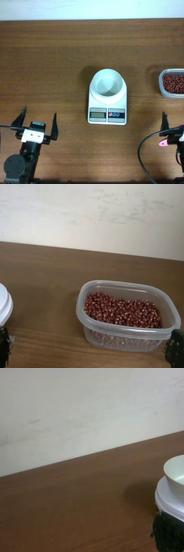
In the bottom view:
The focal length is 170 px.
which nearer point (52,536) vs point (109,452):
point (52,536)
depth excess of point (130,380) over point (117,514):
0.233 m
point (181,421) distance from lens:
0.690 m
